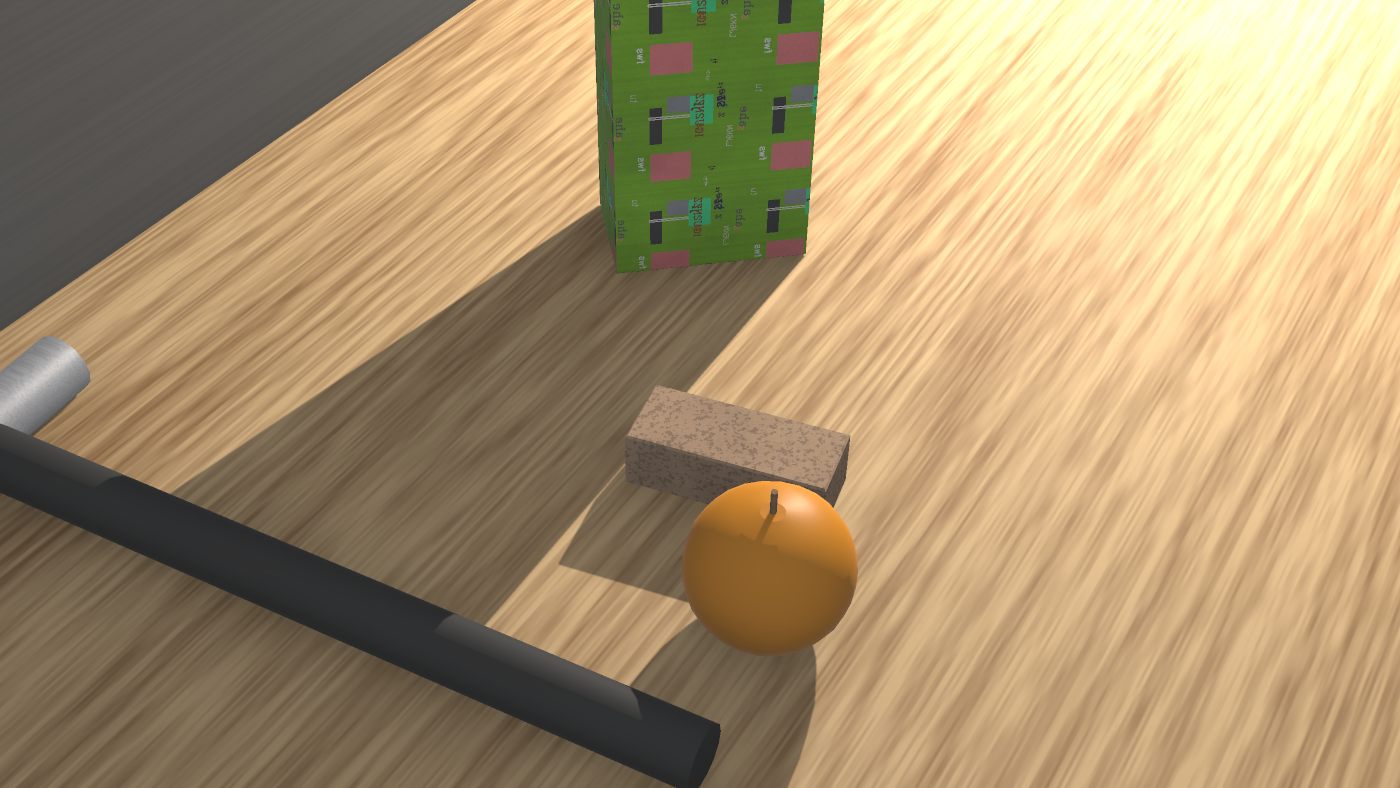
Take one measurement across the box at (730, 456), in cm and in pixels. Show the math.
True size ≈ 8.6 cm
Opposite edges: (629, 430), (842, 486)
Apparent size = √((842 − 629)² + (486 − 430)²) = 220 px
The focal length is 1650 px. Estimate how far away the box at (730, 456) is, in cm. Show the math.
Distance = focal length × true size ÷ apparent size = 1650 × 8.6 ÷ 220 = 64.5 cm
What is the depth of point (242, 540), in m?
0.602
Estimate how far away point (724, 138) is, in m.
0.721
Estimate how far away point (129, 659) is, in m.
0.593
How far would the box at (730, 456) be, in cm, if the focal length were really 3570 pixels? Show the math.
Distance = focal length × true size ÷ apparent size = 3570 × 8.6 ÷ 220 = 139.6 cm
